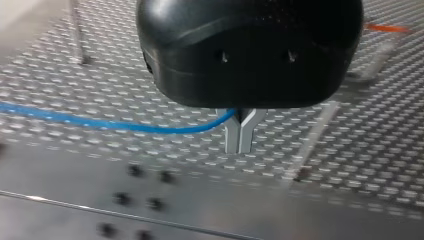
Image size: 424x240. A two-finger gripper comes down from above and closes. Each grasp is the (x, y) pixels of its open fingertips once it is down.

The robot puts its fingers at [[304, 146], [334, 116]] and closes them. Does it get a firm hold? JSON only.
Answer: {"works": true}

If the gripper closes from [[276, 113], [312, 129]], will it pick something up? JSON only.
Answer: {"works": false, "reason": "finger_hits_object"}

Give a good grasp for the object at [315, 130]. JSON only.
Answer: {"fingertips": [[302, 123], [335, 138]]}

